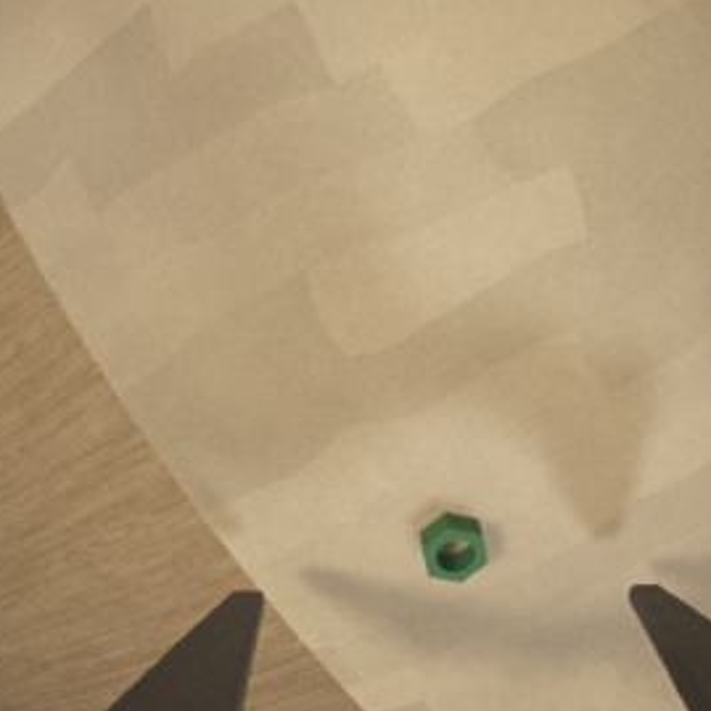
hand-cam up/down offset from the gripper axis to the nut: Up: 0.3cm
hand-cam up/down offset from the gripper axis to the point at <617, 640>: Down: 3.0cm
hand-cam up/down offset from the gripper axis to the point at <413, 181>: Up: 8.0cm
the point at <617, 640> left/right of gripper: Right
